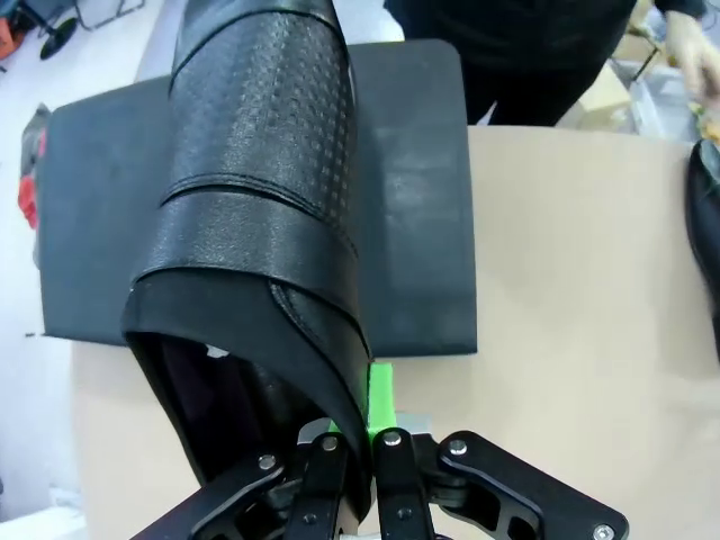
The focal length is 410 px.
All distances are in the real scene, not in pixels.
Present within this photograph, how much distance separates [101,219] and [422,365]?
336 millimetres

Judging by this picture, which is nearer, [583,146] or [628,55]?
[583,146]

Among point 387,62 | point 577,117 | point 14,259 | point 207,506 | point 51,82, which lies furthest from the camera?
point 51,82

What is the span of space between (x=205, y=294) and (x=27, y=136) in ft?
3.28

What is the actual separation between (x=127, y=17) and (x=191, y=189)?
2555mm

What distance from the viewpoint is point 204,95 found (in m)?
0.11

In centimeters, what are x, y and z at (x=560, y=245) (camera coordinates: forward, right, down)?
(36.8, 19.4, -3.1)

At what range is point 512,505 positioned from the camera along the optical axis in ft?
0.26

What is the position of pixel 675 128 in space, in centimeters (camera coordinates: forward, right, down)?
(122.0, 126.1, -59.8)

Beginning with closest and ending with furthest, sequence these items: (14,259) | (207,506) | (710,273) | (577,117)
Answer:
(207,506) → (710,273) → (577,117) → (14,259)

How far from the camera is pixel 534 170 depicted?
383 mm

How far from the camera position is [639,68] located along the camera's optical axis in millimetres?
1175

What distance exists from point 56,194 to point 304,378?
1.350 feet

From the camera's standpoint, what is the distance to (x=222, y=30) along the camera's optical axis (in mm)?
122

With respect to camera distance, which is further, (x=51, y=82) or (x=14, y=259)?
(x=51, y=82)

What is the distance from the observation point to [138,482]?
37.3 centimetres

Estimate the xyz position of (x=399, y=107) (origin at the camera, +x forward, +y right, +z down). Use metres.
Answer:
(0.297, 0.029, -0.131)

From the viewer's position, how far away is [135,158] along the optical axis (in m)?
0.33

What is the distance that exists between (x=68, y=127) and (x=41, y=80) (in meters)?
2.47

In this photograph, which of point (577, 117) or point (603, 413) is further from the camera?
point (577, 117)

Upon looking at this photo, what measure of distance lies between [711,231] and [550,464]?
0.973ft

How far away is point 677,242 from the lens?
1.151 ft

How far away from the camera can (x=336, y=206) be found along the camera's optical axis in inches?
4.48
